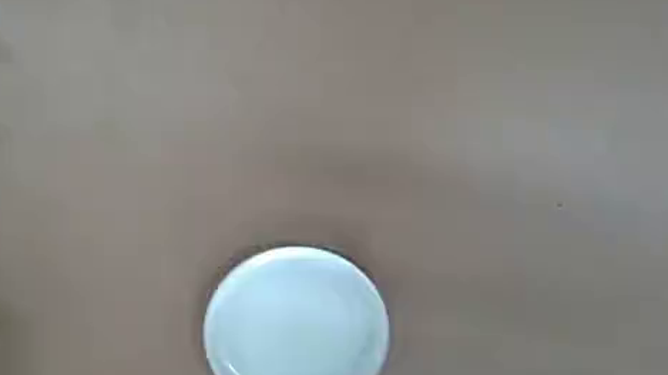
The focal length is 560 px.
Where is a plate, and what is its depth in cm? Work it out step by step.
Pixel: (295, 332)
Edges: (204, 332), (389, 332)
Apparent span = 389 - 204 = 185 px
Physical span: about 18.9 cm
Distance = focal length * physical span / apparent span = 560 * 18.9 / 185 = 57.2 cm
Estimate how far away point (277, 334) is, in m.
0.571
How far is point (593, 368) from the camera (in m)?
0.601
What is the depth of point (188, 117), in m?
0.523
